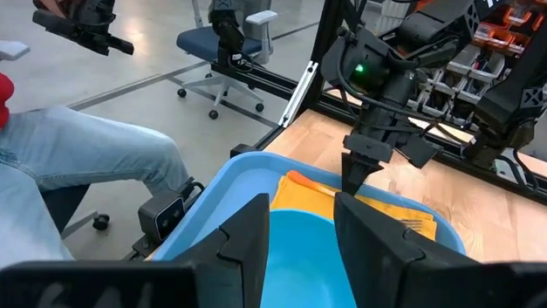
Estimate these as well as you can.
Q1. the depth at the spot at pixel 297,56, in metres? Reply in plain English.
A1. 3.08m, roughly.

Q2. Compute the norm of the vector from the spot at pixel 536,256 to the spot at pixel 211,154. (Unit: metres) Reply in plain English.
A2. Around 1.50m, point to point.

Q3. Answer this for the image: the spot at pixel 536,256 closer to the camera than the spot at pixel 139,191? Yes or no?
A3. yes

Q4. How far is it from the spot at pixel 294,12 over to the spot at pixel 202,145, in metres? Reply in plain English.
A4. It's about 3.42m.

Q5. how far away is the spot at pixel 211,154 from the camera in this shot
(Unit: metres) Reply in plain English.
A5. Depth: 1.70m.

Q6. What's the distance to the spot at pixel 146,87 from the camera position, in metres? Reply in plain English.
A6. I'd estimate 2.17m.

